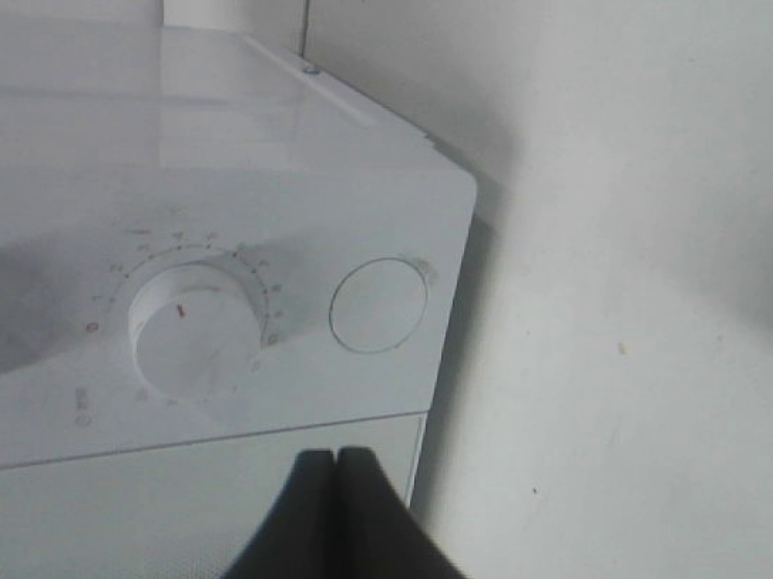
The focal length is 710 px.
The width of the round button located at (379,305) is three centimetres.
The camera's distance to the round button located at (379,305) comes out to twenty-three centimetres.
